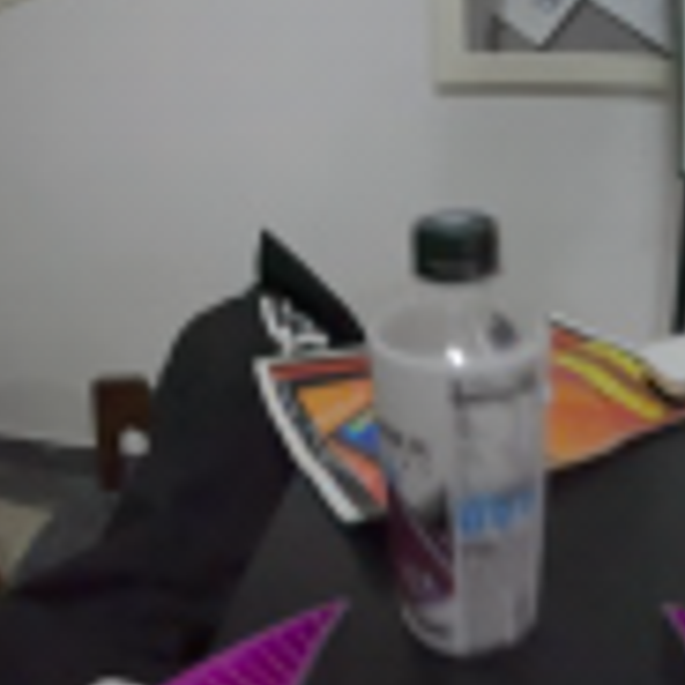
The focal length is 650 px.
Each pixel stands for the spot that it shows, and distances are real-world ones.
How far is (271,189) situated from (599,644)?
1203 mm

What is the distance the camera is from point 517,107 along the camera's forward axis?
1.12 meters

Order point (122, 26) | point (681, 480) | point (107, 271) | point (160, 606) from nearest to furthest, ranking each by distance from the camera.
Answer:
1. point (681, 480)
2. point (160, 606)
3. point (122, 26)
4. point (107, 271)

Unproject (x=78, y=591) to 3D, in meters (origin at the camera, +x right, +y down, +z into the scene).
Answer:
(-0.259, 0.221, 0.538)

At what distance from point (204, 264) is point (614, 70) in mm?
947

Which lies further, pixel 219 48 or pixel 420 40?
pixel 219 48

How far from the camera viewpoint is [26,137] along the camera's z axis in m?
1.48

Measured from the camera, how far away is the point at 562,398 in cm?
45.8

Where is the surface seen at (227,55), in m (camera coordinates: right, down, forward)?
(-0.267, -0.584, 1.248)

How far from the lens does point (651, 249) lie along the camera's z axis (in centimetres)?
113.6

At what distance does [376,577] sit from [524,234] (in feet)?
3.29

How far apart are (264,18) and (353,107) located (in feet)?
0.90

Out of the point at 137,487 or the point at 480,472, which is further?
the point at 137,487

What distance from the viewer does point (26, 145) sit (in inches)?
58.49

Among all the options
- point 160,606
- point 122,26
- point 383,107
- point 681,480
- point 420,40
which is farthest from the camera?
point 122,26

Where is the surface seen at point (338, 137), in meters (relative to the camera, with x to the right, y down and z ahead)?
(-0.021, -0.402, 1.251)

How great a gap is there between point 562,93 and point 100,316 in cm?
121.3

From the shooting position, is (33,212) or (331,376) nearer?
(331,376)

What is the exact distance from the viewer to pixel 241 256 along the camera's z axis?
1420 mm

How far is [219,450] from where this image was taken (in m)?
0.58

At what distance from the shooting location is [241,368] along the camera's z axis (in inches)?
25.38

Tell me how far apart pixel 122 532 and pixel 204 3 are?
1093 mm

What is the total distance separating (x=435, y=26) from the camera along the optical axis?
3.585 feet
